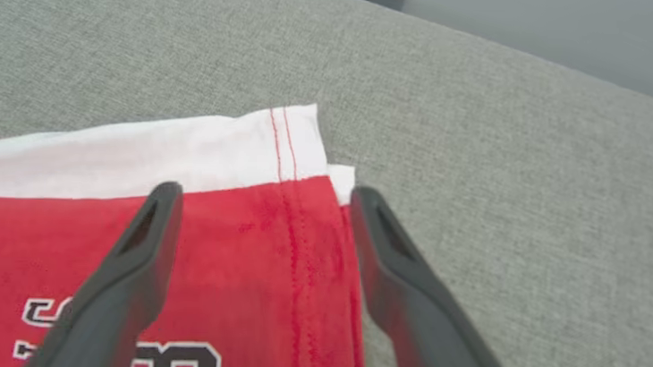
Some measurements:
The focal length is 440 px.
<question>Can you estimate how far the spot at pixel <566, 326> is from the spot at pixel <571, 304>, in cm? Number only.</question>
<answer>0.8</answer>
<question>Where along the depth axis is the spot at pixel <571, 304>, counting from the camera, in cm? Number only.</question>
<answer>16.1</answer>
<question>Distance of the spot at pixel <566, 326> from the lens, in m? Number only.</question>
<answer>0.157</answer>
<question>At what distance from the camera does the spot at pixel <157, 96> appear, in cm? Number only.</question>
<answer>17.2</answer>
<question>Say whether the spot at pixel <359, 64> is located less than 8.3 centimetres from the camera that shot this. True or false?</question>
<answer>false</answer>
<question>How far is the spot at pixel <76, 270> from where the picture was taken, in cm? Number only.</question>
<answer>13.1</answer>
